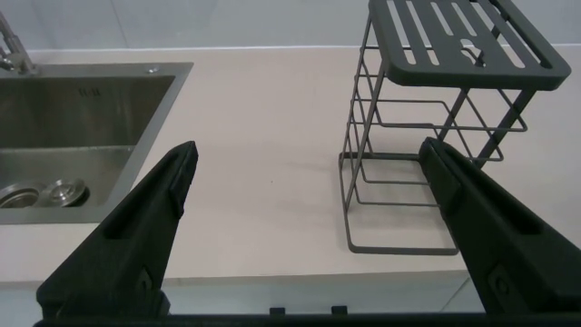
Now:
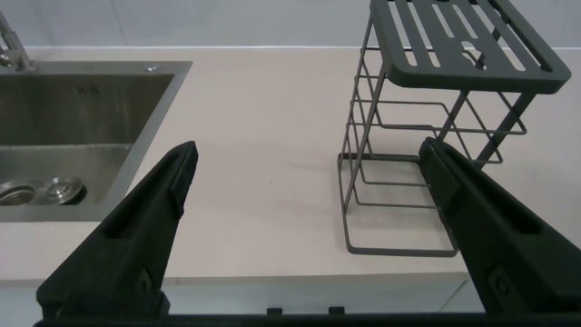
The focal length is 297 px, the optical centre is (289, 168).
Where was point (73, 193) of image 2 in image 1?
[76, 195]
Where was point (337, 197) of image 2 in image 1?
[338, 196]
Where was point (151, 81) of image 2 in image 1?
[152, 82]
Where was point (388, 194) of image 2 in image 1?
[390, 193]
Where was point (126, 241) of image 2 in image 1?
on the gripper
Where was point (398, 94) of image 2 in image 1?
[398, 92]
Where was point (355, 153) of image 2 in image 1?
[356, 152]
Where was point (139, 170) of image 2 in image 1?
[141, 171]
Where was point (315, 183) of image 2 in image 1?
[316, 183]
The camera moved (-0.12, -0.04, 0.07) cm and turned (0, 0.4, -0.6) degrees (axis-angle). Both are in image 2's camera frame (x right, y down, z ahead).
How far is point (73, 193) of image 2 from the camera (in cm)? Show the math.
Same point in image 1: (76, 195)
Lens distortion: small
Corrected for the turn = (76, 195) rotated by (0, -0.4, 0.6) degrees = (73, 193)
Disparity in x = 73 - 73 = 0 px, too small to triangulate
Depth by eye ≈ 56.0 cm
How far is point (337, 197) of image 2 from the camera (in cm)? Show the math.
Same point in image 1: (338, 196)
Lens distortion: small
Corrected for the turn = (338, 196) rotated by (0, -0.4, 0.6) degrees = (336, 196)
Disparity in x = 336 - 337 = -1 px, too small to triangulate
Depth by eye ≈ 37.0 cm
